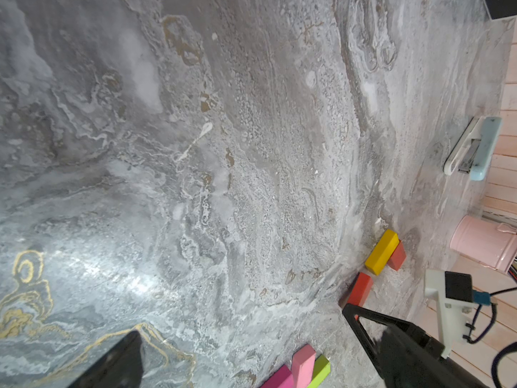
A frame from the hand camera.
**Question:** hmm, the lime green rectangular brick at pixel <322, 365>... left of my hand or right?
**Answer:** right

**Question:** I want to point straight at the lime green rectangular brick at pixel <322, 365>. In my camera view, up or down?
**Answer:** down

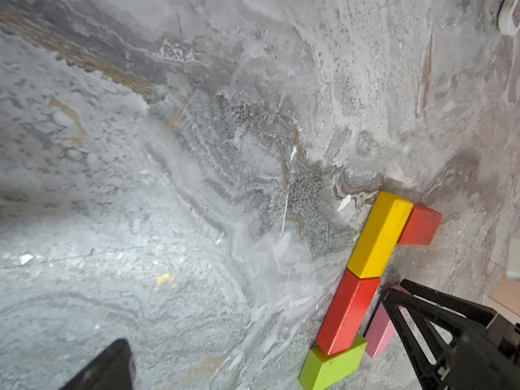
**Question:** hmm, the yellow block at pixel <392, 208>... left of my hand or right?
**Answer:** right

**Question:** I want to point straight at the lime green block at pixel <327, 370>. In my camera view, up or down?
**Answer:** down

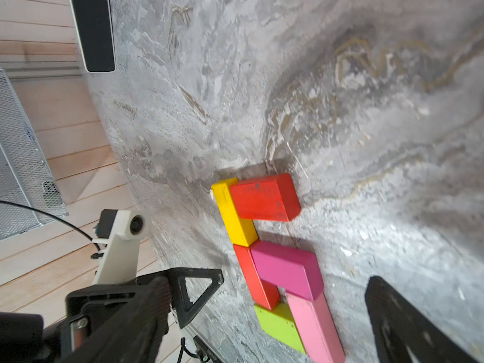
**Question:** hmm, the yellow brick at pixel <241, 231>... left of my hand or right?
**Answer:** left

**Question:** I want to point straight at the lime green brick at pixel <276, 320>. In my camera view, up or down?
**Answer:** down

